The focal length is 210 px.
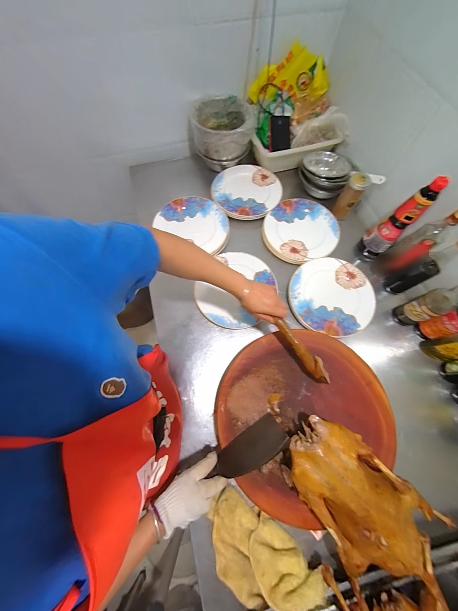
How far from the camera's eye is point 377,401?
487 mm

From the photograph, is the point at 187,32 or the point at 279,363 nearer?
the point at 279,363

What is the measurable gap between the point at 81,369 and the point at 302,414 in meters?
0.477

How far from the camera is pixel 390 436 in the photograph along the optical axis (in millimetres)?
462

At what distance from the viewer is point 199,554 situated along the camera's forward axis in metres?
0.470

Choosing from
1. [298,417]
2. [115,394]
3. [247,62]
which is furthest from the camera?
[247,62]

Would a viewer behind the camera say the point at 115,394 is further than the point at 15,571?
Yes

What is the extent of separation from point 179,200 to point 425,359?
1066 millimetres

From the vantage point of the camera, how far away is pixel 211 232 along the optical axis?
72.1 centimetres

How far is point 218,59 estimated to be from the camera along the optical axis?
0.722 metres

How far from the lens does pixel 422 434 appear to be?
2.180 ft

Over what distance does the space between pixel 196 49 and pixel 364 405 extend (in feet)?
3.801

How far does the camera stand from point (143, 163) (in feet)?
2.933

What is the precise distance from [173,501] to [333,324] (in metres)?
0.560

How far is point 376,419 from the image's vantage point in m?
0.471

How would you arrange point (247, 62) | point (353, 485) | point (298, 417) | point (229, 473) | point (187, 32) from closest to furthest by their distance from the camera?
point (353, 485)
point (229, 473)
point (298, 417)
point (187, 32)
point (247, 62)

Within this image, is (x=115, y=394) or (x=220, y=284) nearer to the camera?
(x=115, y=394)

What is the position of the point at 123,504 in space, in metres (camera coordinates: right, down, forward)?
(-0.103, 0.195, 0.205)

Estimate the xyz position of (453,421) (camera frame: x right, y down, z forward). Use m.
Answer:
(0.648, 0.335, 0.604)

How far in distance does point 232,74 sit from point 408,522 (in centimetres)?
134.2

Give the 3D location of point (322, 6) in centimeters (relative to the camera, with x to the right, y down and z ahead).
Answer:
(28.8, -92.1, 64.4)

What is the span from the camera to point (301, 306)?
0.630 metres

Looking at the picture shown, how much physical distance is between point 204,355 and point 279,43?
0.968m
